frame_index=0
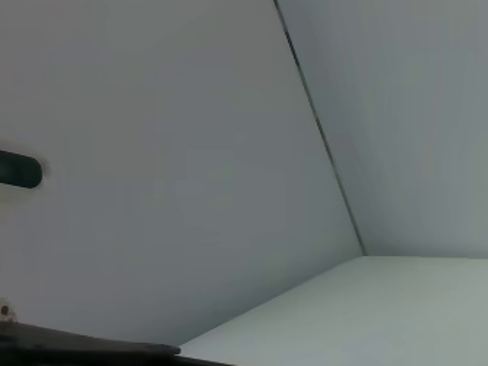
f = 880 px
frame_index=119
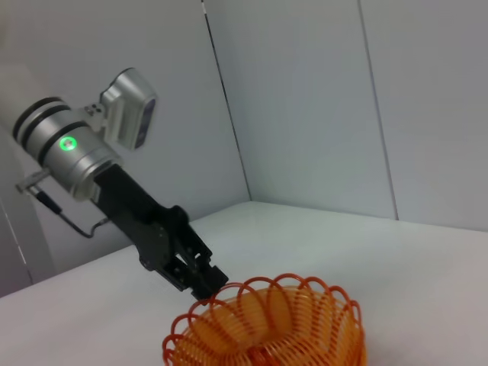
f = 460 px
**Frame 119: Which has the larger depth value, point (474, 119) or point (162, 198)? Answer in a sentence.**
Point (162, 198) is the more distant one.

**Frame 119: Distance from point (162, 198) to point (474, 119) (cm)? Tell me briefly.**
roughly 64.6 cm

